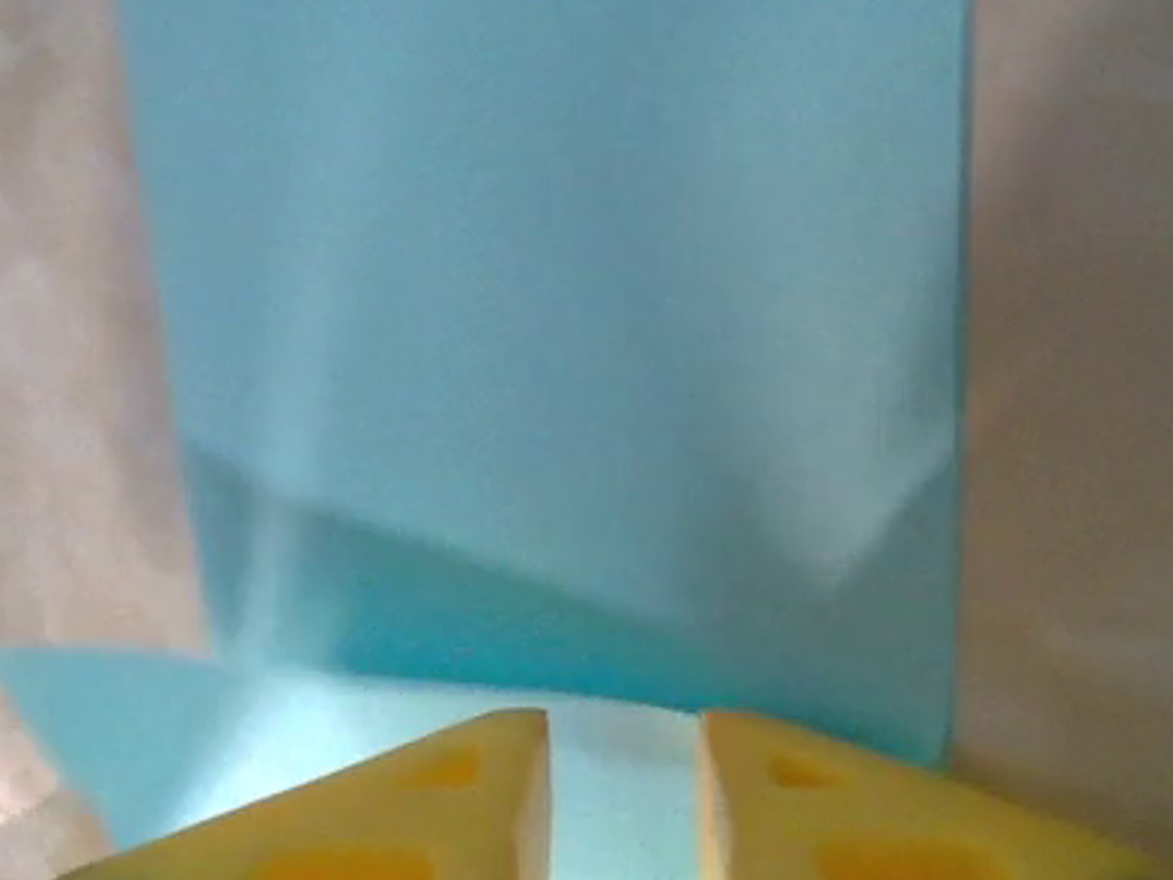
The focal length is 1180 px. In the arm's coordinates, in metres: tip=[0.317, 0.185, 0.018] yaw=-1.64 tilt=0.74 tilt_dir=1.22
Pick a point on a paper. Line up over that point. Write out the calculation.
Paper: at (562, 135)
Spot straight below the gripper: (694, 721)
Error right in the picture ≈ -0.013 m
Error up in the picture ≈ 0.049 m
Picture right, in the arm's axes = (cos(yaw), sin(yaw)) = (cos(-1.64), sin(-1.64)) = (-0.069, -0.998)
Picture up, in the arm's axes = (-sin(yaw), cos(yaw)) = (0.998, -0.069)
Move = error right · picture right + error up · picture up = -0.013 · (-0.069, -0.998) + 0.049 · (0.998, -0.069) = (0.050, 0.010) m
Goal = tip + move = (0.317, 0.185) + (0.050, 0.010) = (0.367, 0.195) m
Distance to move = √(0.050² + 0.010²) = 0.051 m
Already lined up (within 0.02 m)? 0.051 ≥ 0.02, so no
